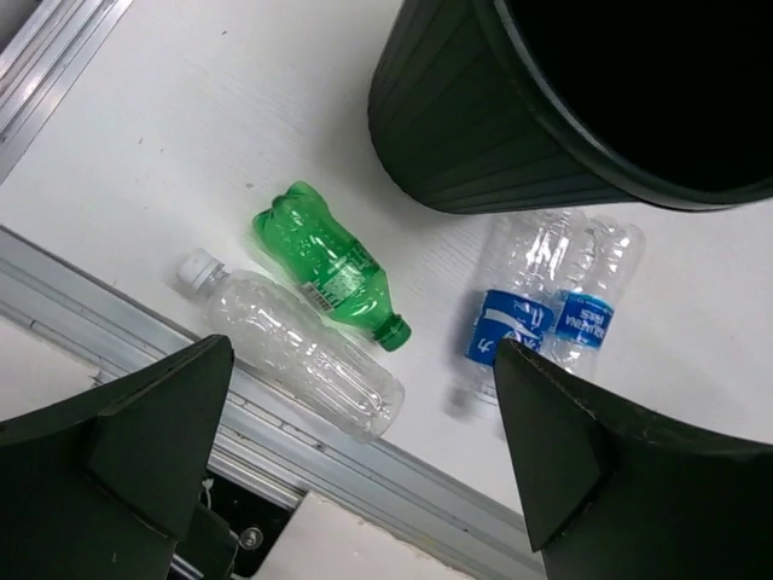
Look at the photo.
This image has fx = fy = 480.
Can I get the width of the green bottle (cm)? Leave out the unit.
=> 5.9
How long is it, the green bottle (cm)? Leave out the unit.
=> 15.7
